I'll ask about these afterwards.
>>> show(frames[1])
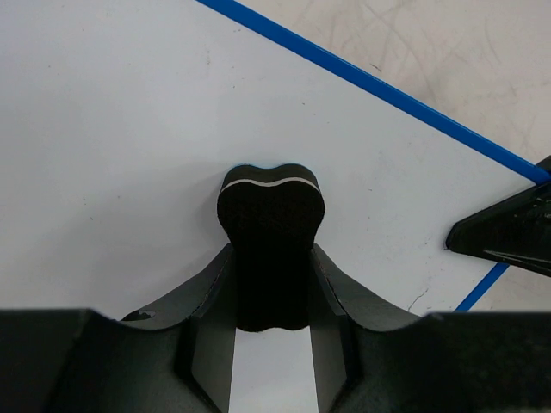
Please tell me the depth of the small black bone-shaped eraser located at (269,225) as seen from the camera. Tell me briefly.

Approximately 123 millimeters.

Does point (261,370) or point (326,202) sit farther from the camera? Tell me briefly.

point (261,370)

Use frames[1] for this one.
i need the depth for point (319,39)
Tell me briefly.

About 303 millimeters.

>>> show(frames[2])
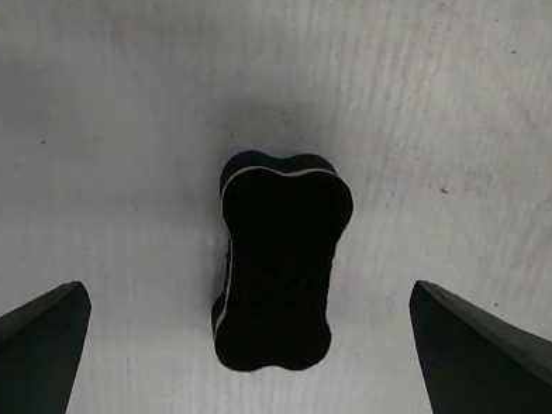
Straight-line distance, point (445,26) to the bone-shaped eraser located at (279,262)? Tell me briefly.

They're about 84 millimeters apart.

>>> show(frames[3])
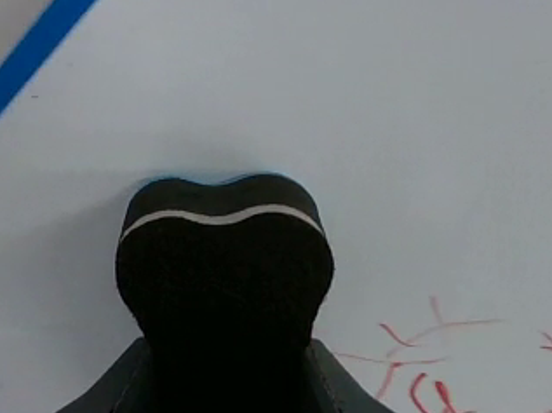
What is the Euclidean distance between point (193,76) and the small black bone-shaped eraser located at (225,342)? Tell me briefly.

About 51 millimeters, straight-line.

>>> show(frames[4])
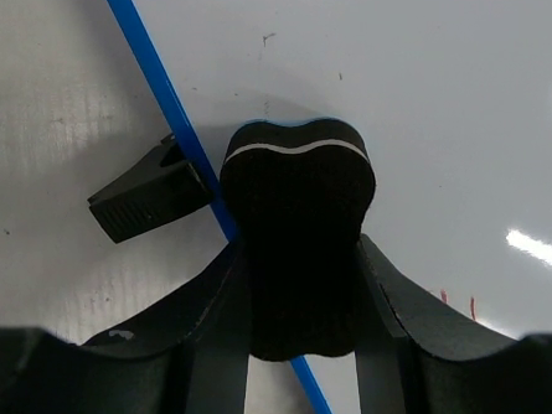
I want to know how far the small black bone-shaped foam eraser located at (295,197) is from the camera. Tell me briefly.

The depth is 121 millimeters.

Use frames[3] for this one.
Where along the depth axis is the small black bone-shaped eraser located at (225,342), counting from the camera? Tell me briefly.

Roughly 121 millimeters from the viewpoint.

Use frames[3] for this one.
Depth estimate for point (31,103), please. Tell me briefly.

135 millimeters.

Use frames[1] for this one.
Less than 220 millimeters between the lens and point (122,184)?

Yep

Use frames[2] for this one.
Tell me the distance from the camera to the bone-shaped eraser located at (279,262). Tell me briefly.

Approximately 165 millimeters.

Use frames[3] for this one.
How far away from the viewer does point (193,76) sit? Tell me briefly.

The depth is 134 millimeters.

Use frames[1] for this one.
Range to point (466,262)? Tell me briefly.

Somewhere near 148 millimeters.

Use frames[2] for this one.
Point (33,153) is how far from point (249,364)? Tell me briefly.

About 94 millimeters apart.

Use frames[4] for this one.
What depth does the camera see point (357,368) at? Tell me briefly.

The depth is 126 millimeters.

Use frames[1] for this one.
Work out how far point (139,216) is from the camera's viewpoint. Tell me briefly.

140 millimeters from the camera.

